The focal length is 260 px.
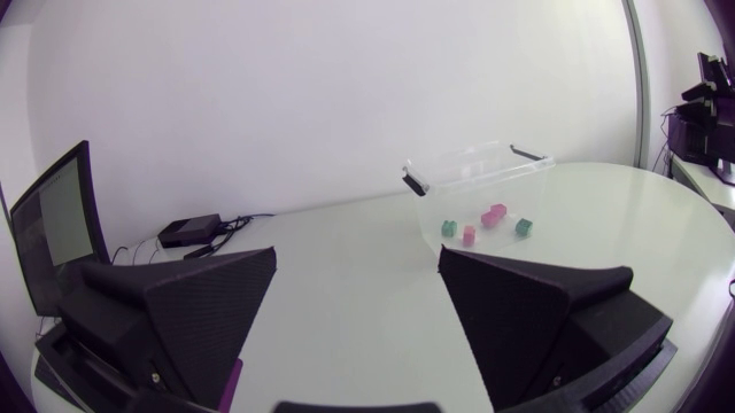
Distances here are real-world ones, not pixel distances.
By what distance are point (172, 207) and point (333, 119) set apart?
0.73m

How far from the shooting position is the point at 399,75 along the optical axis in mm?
711

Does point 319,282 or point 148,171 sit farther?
point 148,171

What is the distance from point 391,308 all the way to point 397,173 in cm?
49.4

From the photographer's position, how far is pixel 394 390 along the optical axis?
250mm

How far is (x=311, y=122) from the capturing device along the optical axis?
0.76 meters

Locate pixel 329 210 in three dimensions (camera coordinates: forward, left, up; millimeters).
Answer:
(806, 86, -73)

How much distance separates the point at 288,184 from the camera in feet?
2.72

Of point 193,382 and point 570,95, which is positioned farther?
point 570,95

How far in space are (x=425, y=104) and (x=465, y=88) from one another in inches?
5.73

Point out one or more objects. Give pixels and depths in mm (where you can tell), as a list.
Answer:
- container (477,172)
- bricks (470,234): 443 mm

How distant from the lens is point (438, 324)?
1.115 ft

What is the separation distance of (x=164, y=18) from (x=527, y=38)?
1.29 metres

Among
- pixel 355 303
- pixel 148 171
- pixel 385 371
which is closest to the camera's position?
pixel 385 371

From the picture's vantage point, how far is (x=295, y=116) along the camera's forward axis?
753 millimetres

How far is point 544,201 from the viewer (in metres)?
0.58

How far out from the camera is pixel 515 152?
1.699 ft

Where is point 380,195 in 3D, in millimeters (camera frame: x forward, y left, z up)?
(844, -78, -28)
